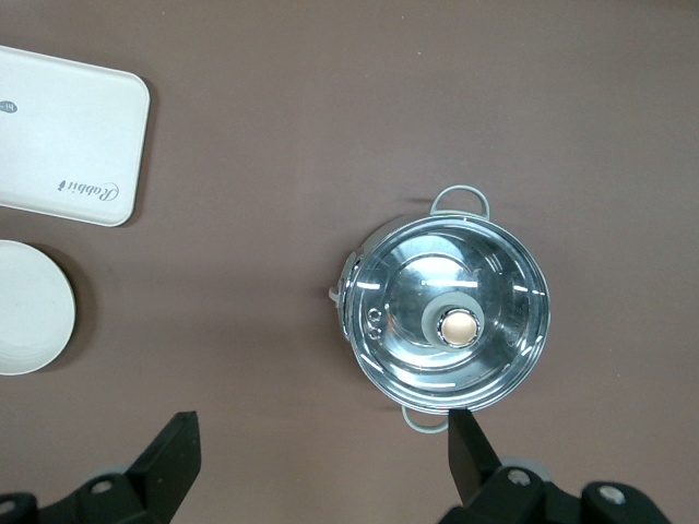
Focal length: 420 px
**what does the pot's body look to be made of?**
It looks like shiny metal.

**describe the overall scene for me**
A lidded pot sits right of center on a plain brown surface. On the left are a white rectangular item with rounded corners and a white round item, both partly cut off by the frame. Two black gripper fingers reach in from the bottom edge.

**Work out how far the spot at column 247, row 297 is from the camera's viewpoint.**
~630 mm

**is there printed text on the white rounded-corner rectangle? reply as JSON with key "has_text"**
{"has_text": true}

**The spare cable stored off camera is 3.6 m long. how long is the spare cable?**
The spare cable is 3.6 m long.

